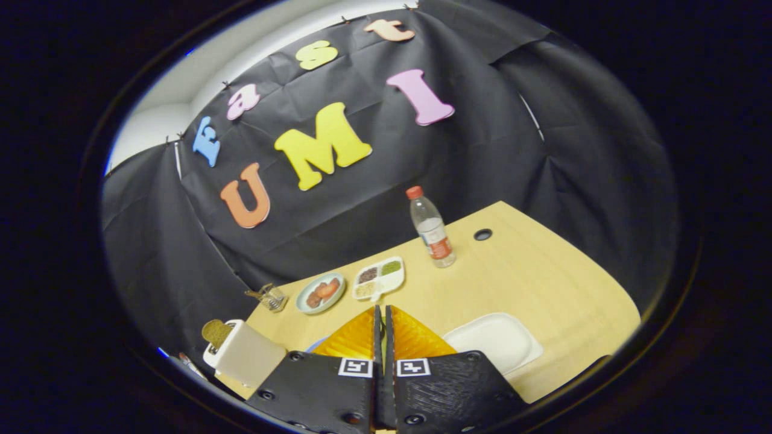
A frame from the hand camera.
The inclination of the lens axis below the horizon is 17 deg.
